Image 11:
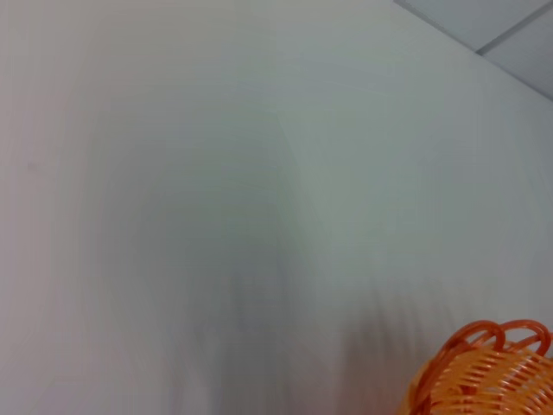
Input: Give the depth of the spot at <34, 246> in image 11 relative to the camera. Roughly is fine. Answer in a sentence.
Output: Seen from the camera, the spot at <34, 246> in image 11 lies at a depth of 16 cm.
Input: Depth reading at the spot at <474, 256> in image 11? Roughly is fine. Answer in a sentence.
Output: The scene depth at the spot at <474, 256> in image 11 is 33 cm.
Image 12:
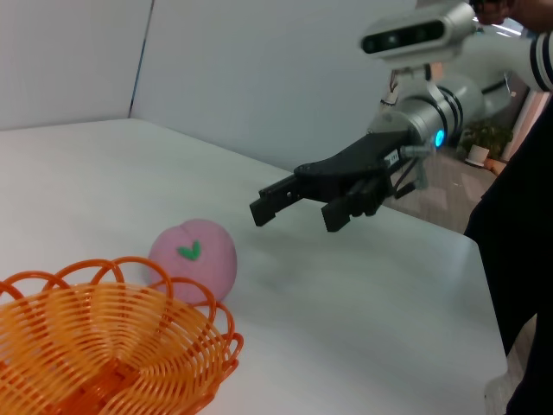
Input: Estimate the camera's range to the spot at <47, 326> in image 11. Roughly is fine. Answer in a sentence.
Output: Measured from the camera, the spot at <47, 326> in image 11 is 15 cm away.
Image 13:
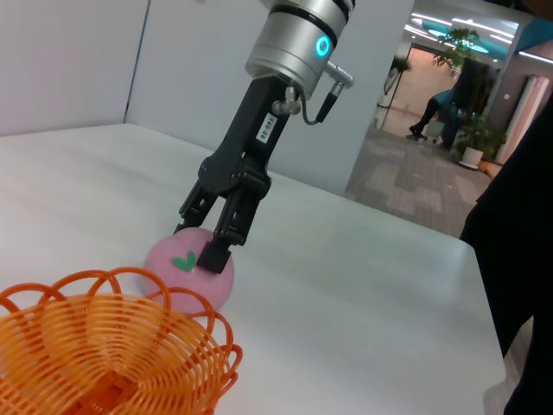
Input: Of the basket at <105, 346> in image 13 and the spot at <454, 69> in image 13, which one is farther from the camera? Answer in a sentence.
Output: In terms of distance to the camera, between the spot at <454, 69> in image 13 and the basket at <105, 346> in image 13 the larger belongs to the spot at <454, 69> in image 13.
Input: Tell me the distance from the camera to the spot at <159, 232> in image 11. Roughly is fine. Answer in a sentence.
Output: The spot at <159, 232> in image 11 has a depth from the camera of 19 cm.
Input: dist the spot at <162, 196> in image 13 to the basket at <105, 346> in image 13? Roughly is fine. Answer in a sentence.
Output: The straight-line distance between the spot at <162, 196> in image 13 and the basket at <105, 346> in image 13 is 30 cm.
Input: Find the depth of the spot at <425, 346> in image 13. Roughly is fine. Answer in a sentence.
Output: The spot at <425, 346> in image 13 has a depth from the camera of 40 cm.
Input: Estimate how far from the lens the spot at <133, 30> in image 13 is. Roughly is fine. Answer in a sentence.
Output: Measured from the camera, the spot at <133, 30> in image 13 is 73 cm away.
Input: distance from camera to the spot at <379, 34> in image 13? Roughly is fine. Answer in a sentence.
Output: The photo places the spot at <379, 34> in image 13 at a depth of 70 cm.
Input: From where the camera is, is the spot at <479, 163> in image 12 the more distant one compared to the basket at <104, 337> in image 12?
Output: yes
